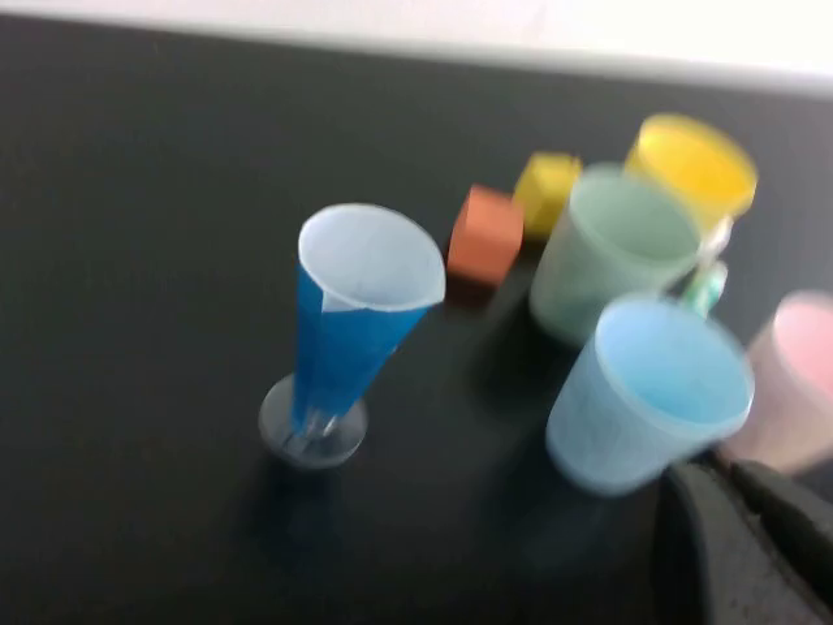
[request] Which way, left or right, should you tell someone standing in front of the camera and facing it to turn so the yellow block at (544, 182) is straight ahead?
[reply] left
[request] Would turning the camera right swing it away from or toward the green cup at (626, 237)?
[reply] toward
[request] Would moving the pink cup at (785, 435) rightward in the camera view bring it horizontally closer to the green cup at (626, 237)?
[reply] no
